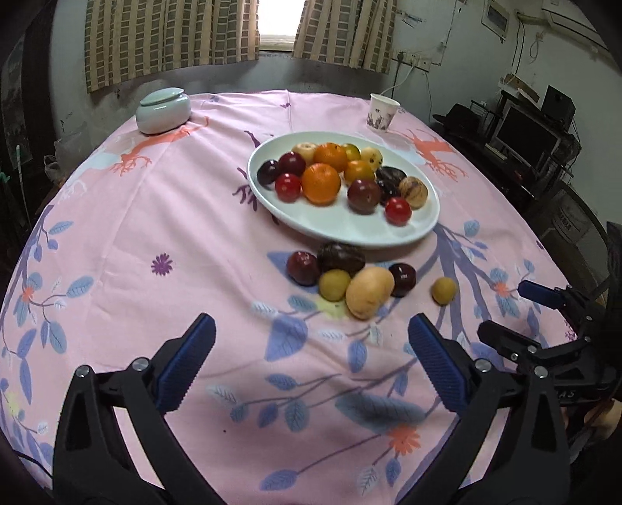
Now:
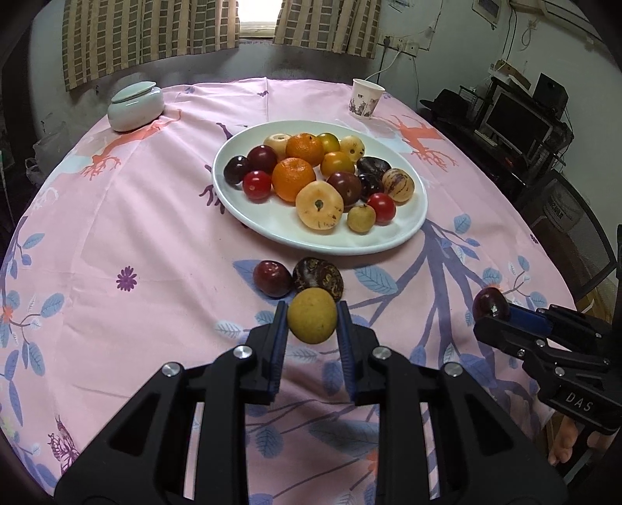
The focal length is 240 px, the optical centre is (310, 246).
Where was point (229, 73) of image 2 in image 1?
[248, 84]
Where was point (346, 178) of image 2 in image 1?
[367, 184]
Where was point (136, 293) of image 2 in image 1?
[172, 277]
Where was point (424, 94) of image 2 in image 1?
[436, 109]
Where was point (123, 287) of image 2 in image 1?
[158, 272]
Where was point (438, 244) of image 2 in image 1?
[449, 245]
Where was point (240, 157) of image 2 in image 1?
[272, 161]
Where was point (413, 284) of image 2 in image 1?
[427, 278]
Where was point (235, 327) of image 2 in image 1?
[270, 308]
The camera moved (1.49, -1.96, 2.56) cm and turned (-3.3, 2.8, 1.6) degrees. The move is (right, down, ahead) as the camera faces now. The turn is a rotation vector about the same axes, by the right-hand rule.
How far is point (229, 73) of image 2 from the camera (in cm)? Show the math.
Same point in image 1: (248, 84)
Lens distortion: too large to triangulate
Depth by eye ≈ 86.4 cm
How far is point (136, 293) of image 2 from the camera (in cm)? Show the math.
Same point in image 1: (172, 277)
Lens distortion: too large to triangulate
Depth by eye ≈ 16.9 cm
